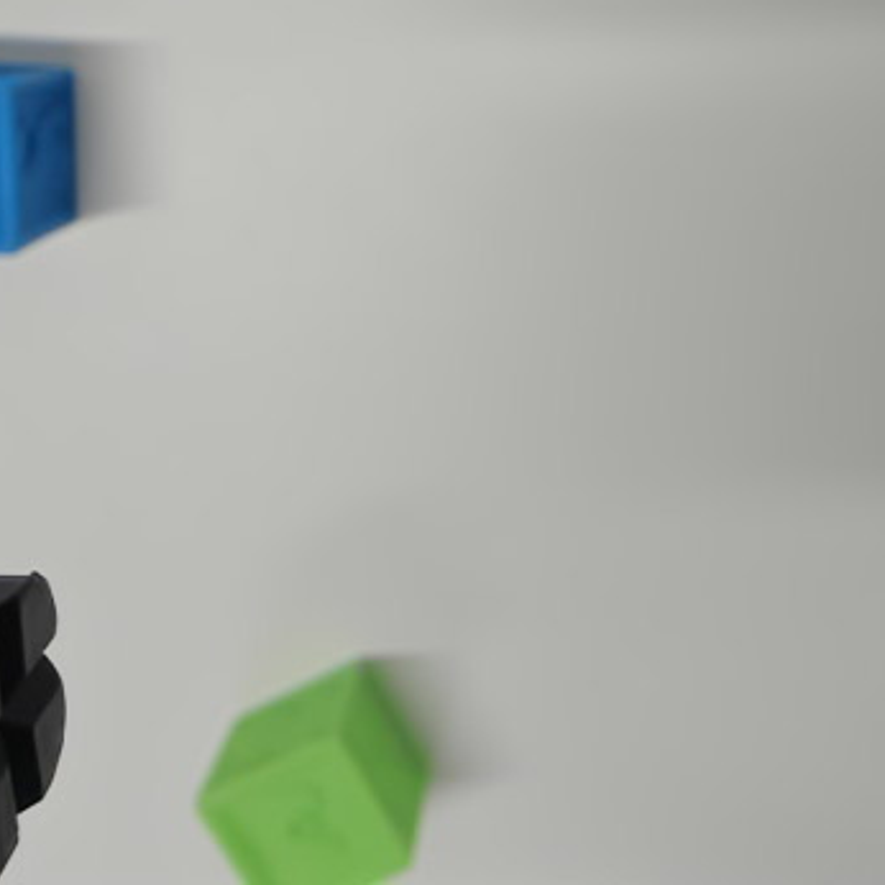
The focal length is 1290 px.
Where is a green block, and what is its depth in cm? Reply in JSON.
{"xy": [315, 783], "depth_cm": 43.1}
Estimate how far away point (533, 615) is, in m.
0.47
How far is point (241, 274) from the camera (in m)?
0.45
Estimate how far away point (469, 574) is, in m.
0.47
